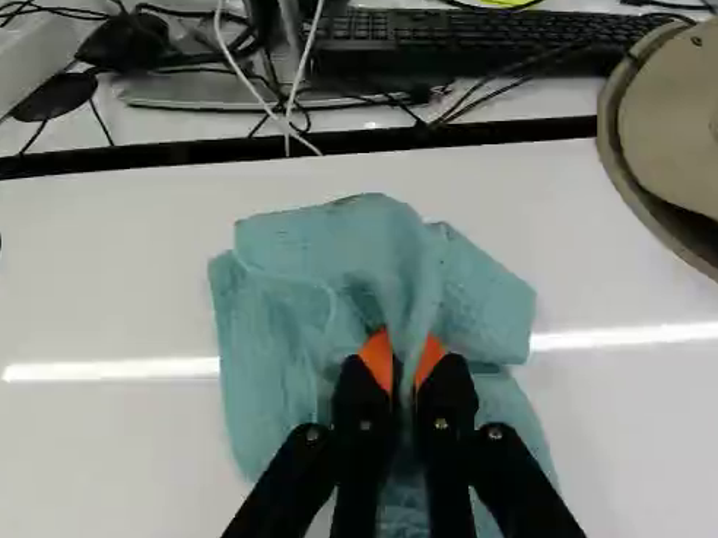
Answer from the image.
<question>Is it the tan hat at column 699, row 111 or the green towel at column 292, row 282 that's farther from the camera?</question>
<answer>The tan hat.</answer>
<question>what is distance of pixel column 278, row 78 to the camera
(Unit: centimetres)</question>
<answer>About 36 cm.</answer>
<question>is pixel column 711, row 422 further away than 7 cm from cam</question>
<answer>Yes.</answer>
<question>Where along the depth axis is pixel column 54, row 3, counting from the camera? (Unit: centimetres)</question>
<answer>About 42 cm.</answer>
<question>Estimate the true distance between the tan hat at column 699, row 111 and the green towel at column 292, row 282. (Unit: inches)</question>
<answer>About 15 in.</answer>
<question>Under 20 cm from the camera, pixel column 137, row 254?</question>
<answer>No.</answer>
